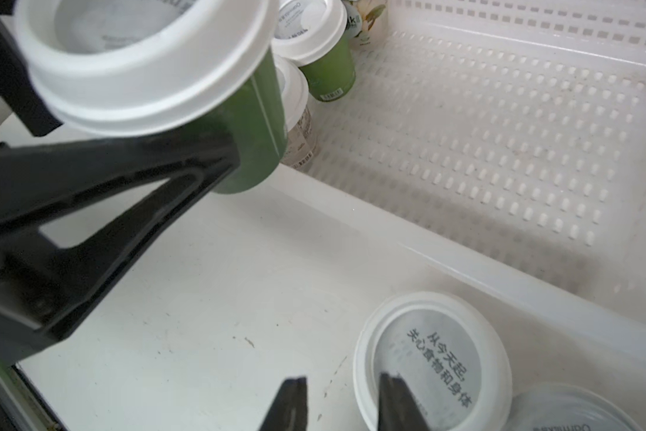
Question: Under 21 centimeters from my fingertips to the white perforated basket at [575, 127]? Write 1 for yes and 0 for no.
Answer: 0

